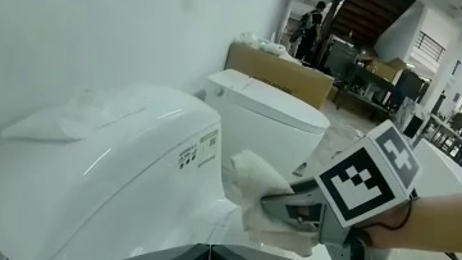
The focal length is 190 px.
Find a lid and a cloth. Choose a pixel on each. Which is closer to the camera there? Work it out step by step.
Lid: at (256, 96), depth ~ 94.5 cm
Cloth: at (256, 179), depth ~ 27.7 cm
Comparison: 27.7 < 94.5
Answer: cloth
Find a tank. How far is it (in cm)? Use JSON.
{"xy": [63, 205], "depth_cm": 13.8}
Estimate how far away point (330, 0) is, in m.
3.566
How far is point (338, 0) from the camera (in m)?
3.380
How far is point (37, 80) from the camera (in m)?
0.306
